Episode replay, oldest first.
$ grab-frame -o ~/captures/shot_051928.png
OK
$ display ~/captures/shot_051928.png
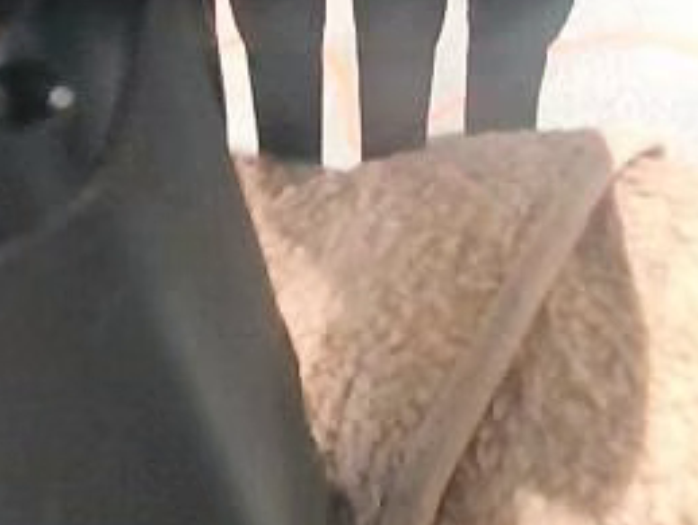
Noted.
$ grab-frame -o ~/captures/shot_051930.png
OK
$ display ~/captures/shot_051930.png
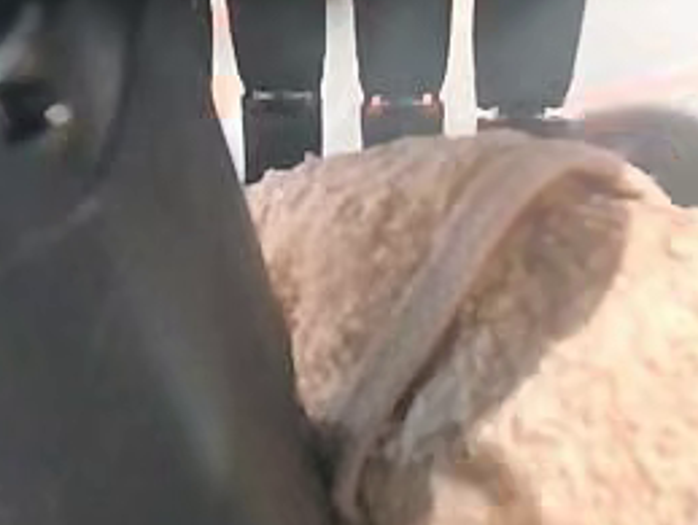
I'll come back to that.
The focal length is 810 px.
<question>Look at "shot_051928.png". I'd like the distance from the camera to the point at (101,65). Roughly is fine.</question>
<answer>roughly 0.05 m</answer>
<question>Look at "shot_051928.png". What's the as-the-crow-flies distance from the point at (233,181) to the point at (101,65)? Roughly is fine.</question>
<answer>roughly 0.02 m</answer>
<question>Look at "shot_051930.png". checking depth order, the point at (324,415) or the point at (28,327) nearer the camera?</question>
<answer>the point at (28,327)</answer>
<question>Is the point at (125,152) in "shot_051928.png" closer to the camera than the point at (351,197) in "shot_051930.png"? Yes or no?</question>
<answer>yes</answer>
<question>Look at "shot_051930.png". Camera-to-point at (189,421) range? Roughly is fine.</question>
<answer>roughly 0.06 m</answer>
